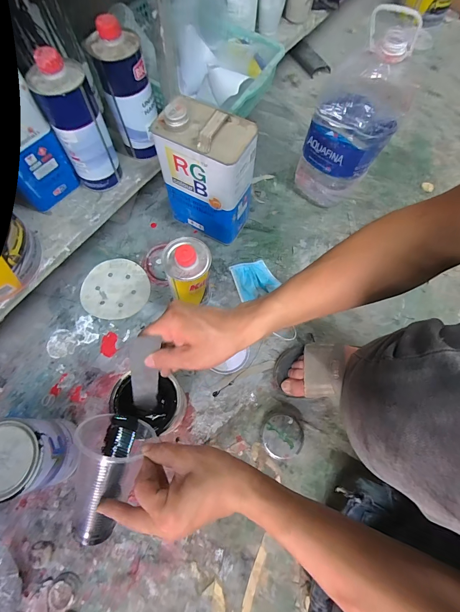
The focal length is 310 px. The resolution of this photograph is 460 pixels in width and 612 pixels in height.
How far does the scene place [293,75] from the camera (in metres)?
0.923

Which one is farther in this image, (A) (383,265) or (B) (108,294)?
(B) (108,294)

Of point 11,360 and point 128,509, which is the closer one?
point 128,509

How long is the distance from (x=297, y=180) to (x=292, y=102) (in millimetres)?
291

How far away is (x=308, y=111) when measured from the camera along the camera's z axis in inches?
34.47

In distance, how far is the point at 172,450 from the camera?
0.324 meters

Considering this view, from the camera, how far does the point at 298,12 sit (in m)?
0.802

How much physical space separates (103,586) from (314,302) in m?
0.567

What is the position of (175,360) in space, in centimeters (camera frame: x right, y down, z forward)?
(-5.9, 5.9, 33.1)

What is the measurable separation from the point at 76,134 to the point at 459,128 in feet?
3.324

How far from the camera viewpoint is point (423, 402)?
169 mm

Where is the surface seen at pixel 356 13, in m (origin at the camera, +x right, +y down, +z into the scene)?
(0.424, -0.982, 1.024)

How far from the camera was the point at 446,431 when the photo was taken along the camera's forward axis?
0.521 ft

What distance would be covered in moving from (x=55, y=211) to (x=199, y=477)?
550mm

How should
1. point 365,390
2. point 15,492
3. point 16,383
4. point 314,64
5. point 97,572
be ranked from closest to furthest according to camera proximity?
point 365,390, point 15,492, point 97,572, point 16,383, point 314,64

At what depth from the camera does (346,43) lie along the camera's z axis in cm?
100.0

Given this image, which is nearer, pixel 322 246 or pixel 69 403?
pixel 69 403

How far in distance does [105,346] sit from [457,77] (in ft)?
4.283

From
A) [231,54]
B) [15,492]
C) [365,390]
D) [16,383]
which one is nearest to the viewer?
[365,390]

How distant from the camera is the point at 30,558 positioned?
1.635ft

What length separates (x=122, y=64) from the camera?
47.8 centimetres

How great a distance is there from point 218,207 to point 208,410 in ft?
1.304

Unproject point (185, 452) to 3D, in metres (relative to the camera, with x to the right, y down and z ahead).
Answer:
(-0.046, 0.153, 0.318)
